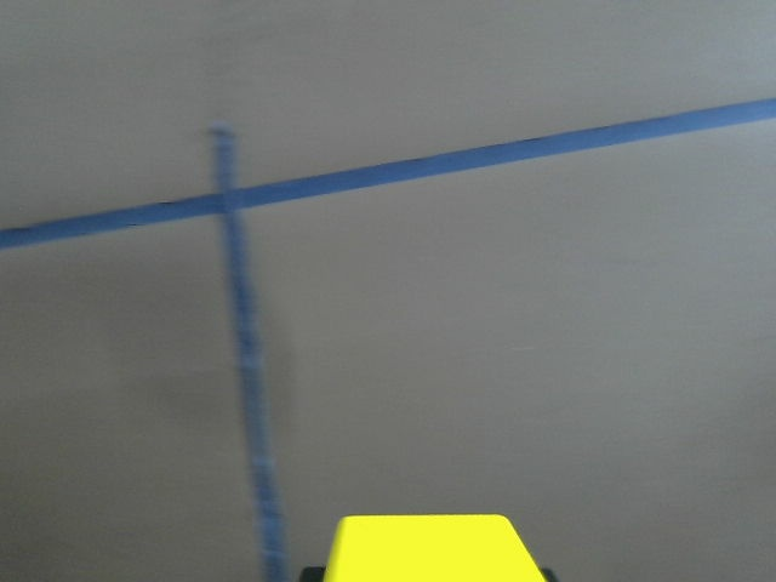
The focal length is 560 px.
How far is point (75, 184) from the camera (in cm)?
26.3
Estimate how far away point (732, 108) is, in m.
0.272
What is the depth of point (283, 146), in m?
0.265
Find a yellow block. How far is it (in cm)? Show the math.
Position in the image: (378, 548)
Edges: (332, 548), (525, 548)
Span in the image = 525 − 332 = 193 px
Physical span ≈ 4.5 cm
Depth = focal length × physical span ÷ span in the image = 560 × 4.5 ÷ 193 = 13.1 cm
